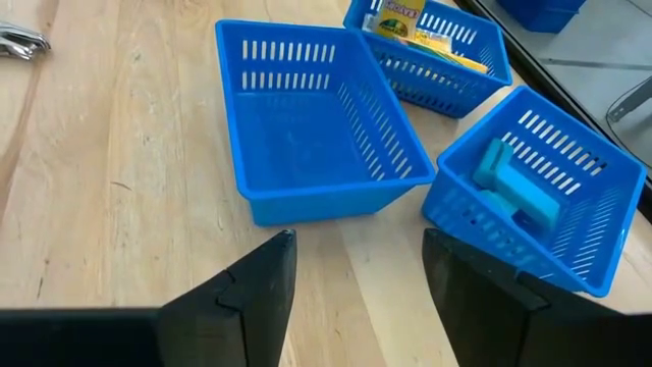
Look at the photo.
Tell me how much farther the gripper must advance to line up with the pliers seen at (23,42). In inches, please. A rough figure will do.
7 inches
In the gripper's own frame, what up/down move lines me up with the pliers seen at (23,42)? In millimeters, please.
70 millimeters up
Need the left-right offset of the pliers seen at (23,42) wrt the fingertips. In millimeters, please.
247 millimeters to the left
